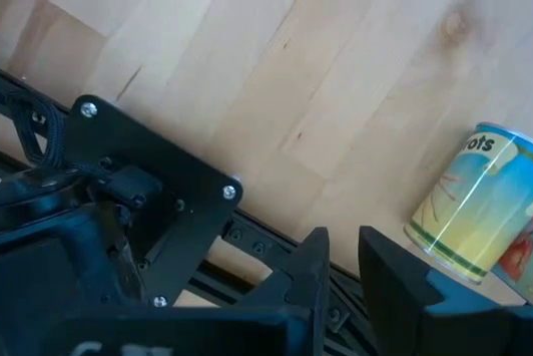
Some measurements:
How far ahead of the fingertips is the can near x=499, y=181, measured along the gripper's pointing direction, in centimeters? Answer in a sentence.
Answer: The can near x=499, y=181 lies ahead of the gripper tips, along the gripper axis, by 10.1 cm.
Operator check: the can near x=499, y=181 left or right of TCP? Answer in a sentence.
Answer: For alignment with the can near x=499, y=181, the direction of travel is right.
